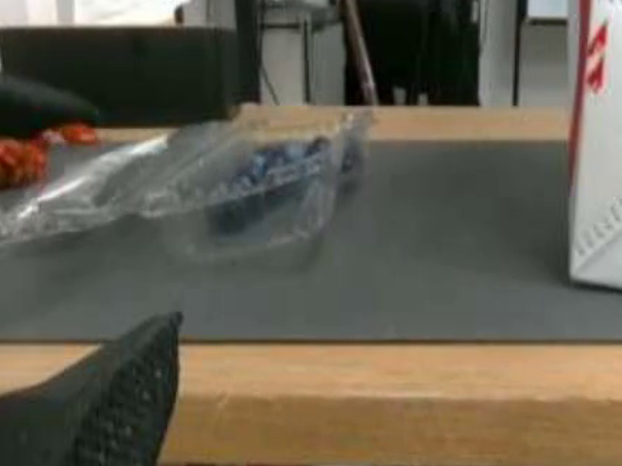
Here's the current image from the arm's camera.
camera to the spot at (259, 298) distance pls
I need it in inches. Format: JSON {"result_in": 12.6}
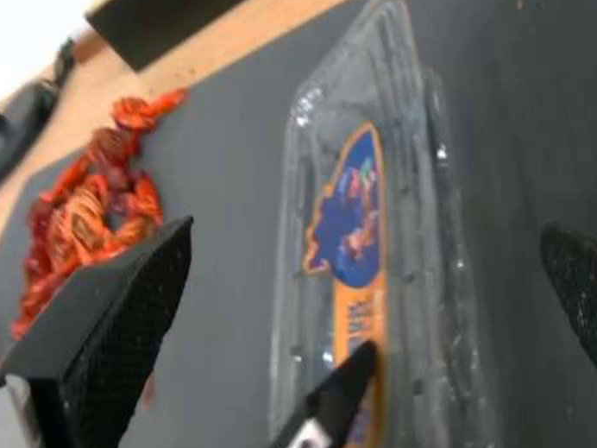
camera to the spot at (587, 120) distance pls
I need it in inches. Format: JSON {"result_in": 8.4}
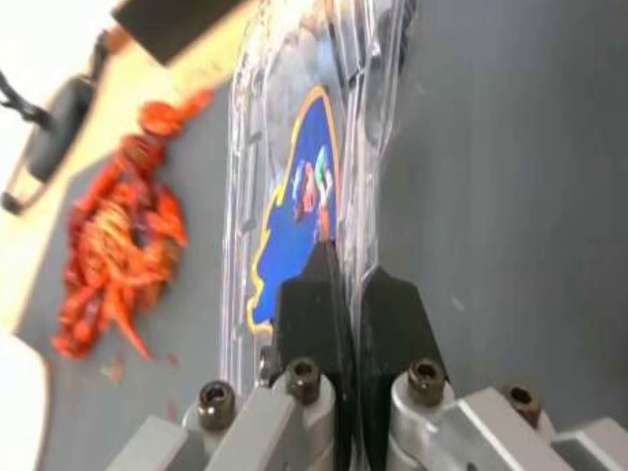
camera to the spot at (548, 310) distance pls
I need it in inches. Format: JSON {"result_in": 7.4}
